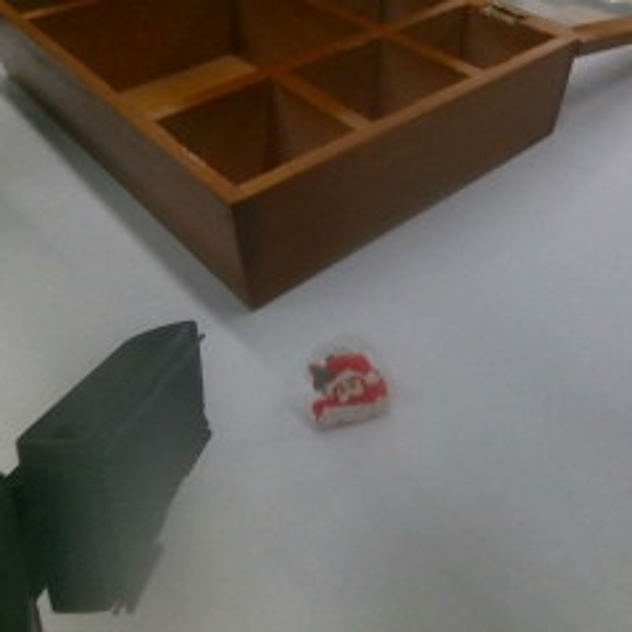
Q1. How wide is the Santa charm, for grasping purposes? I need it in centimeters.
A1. 1.9 cm

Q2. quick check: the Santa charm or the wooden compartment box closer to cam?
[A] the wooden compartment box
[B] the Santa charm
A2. B

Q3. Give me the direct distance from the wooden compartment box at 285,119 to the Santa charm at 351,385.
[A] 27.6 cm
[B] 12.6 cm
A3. B

